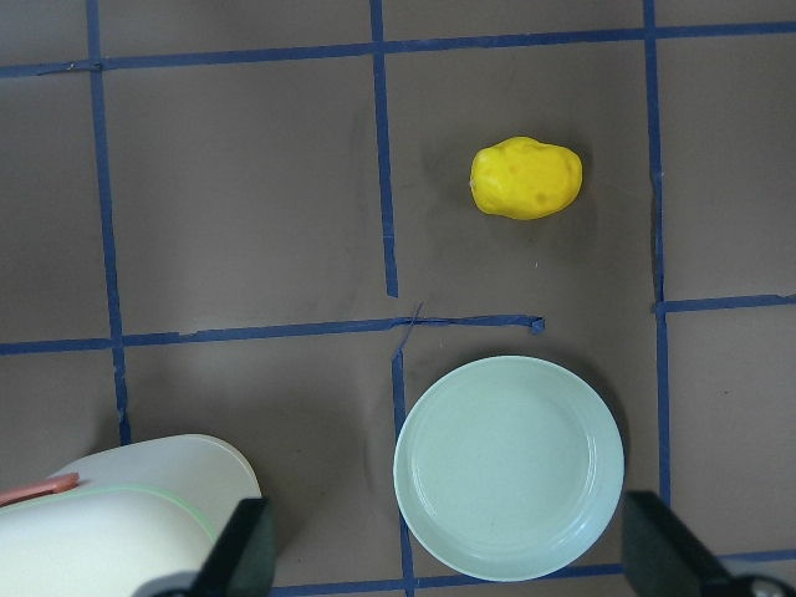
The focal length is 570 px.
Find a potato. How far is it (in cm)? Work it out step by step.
Pixel: (525, 177)
Edges: (469, 178), (582, 178)
Span in the image = 582 - 469 = 113 px
Physical span ≈ 9.1 cm
Depth = focal length · physical span / span in the image = 570 · 9.1 / 113 = 45.9 cm
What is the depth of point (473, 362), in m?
0.49
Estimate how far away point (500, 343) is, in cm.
51.3
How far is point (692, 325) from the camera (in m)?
0.52
